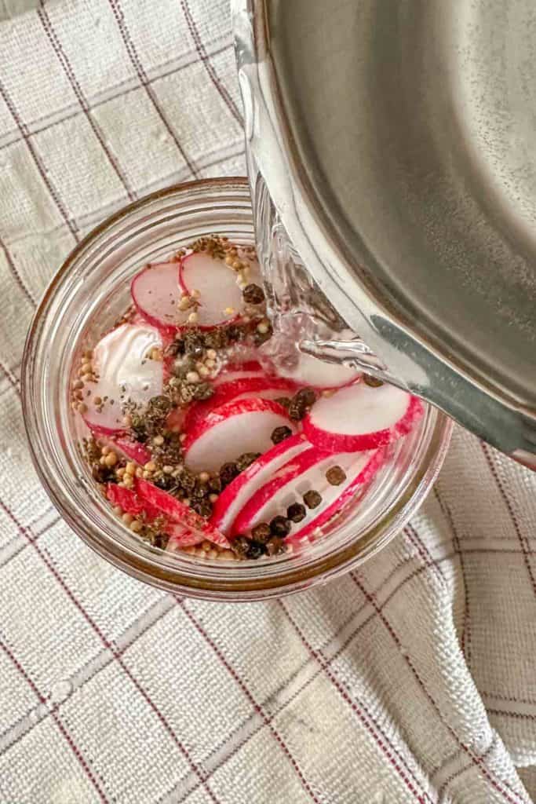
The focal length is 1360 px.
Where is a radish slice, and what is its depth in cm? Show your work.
Location: (301, 484)
Opposite edges: (234, 524), (375, 454)
Apparent size = √((375 − 234)² + (524 − 454)²) = 157 px
Real size ≈ 3.8 cm
Distance from the camera = focal length × real size ÷ apparent size = 1360 × 3.8 ÷ 157 = 32.9 cm
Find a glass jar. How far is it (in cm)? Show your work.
Location: (96, 312)
Opposite edges: (64, 264), (325, 579)
Apparent size = √((325 − 64)² + (579 − 264)²) = 409 px
Real size ≈ 10.2 cm
Distance from the camera = focal length × real size ÷ apparent size = 1360 × 10.2 ÷ 409 = 33.9 cm
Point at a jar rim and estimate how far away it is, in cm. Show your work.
Location: (150, 560)
Opposite edges: (34, 315), (333, 575)
Apparent size = √((333 − 34)² + (575 − 315)²) = 396 px
Real size ≈ 9.7 cm
Distance from the camera = focal length × real size ÷ apparent size = 1360 × 9.7 ÷ 396 = 33.3 cm
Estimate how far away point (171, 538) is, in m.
0.334
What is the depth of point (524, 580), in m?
0.378
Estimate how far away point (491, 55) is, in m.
0.230
